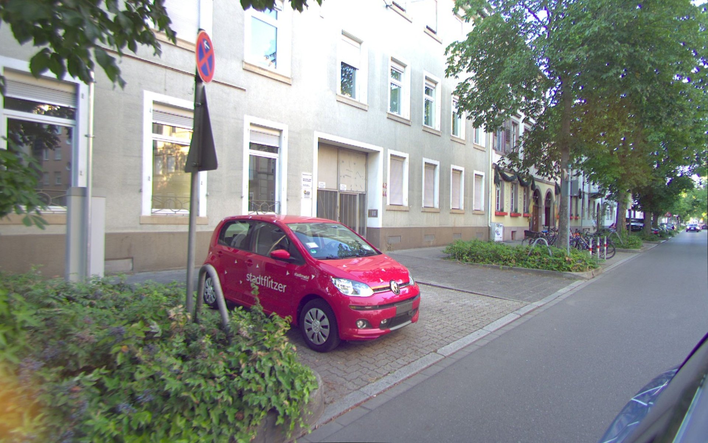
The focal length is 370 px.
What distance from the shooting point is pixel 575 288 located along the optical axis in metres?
8.24

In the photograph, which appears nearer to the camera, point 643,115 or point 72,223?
point 72,223

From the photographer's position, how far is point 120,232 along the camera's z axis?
7.62 metres

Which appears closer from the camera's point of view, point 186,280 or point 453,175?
point 186,280

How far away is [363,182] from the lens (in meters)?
14.1

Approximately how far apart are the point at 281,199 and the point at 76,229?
6028mm

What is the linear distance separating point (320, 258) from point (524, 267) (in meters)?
8.27

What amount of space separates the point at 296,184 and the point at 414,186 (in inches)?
245

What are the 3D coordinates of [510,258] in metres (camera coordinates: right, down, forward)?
(4.94, 1.20, 11.20)

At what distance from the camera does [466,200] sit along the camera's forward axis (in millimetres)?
18855

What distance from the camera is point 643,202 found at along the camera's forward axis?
98.7ft

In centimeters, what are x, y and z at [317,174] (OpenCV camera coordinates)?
(-102, -130, 1172)

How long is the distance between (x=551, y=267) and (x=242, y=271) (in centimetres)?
869

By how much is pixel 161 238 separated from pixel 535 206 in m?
26.8

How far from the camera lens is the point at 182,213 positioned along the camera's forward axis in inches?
341

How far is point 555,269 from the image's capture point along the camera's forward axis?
9917 mm

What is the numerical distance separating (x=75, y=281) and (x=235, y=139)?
5.39 metres

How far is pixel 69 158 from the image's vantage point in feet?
23.7

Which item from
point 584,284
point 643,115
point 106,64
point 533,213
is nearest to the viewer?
point 106,64

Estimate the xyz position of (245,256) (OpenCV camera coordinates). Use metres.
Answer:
(-1.46, 0.53, 5.13)

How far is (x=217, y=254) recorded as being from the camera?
18.7ft

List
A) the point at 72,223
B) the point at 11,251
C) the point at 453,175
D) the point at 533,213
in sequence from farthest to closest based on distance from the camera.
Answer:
the point at 533,213
the point at 453,175
the point at 11,251
the point at 72,223

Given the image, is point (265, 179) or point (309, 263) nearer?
point (309, 263)
